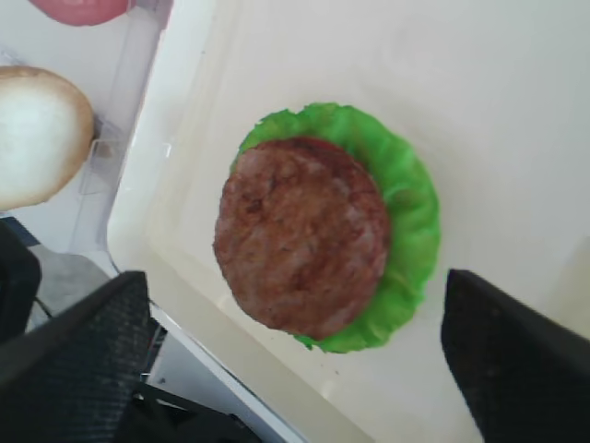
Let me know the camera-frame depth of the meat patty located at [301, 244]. Around 7.2 inches.
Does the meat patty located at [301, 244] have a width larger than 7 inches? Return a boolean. False
